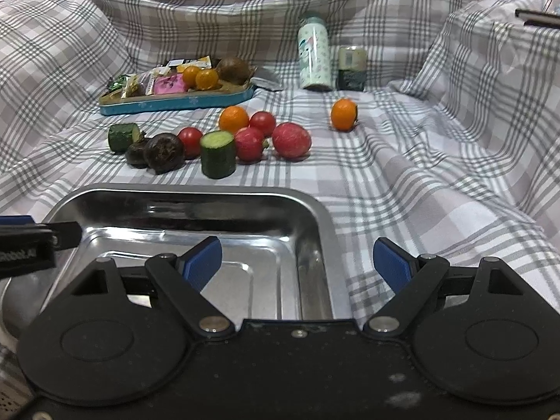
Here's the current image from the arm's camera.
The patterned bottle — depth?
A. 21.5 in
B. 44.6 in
A
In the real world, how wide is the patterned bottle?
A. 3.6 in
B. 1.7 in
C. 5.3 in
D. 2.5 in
D
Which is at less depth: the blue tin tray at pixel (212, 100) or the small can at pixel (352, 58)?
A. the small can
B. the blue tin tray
B
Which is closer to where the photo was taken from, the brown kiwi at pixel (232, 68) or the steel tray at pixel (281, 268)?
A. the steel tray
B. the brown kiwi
A
